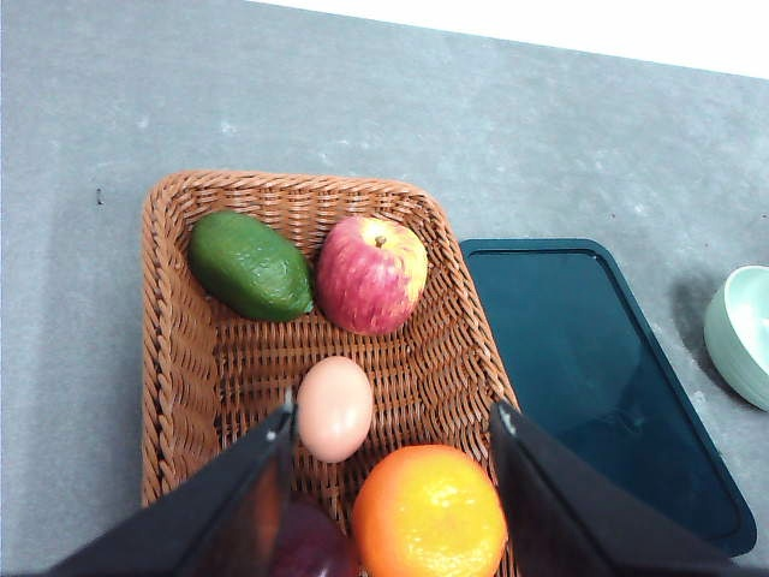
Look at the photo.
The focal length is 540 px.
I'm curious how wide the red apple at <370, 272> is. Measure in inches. It measures about 2.7 inches.
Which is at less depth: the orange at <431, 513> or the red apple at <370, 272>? The orange is nearer.
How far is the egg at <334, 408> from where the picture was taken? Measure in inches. 11.8 inches or so.
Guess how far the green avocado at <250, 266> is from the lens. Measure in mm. Roughly 322 millimetres from the viewpoint.
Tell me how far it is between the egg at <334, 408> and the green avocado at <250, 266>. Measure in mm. Estimated: 97 millimetres.
